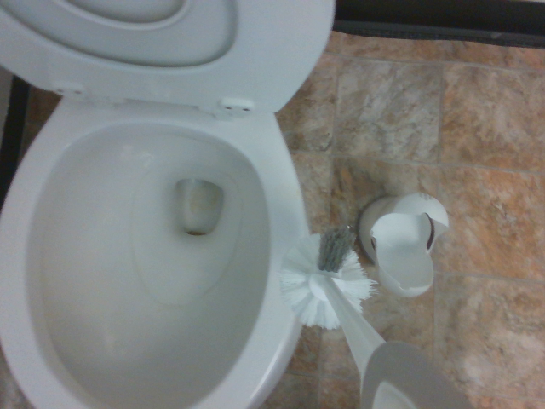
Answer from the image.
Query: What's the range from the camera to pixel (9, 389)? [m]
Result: About 0.93 meters.
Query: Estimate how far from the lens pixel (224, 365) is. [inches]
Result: The camera is 23 inches from pixel (224, 365).
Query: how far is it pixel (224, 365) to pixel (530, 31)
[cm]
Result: 86 centimeters or so.
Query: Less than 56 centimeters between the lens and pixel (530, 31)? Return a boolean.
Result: False
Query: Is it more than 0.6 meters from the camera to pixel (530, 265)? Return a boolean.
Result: True
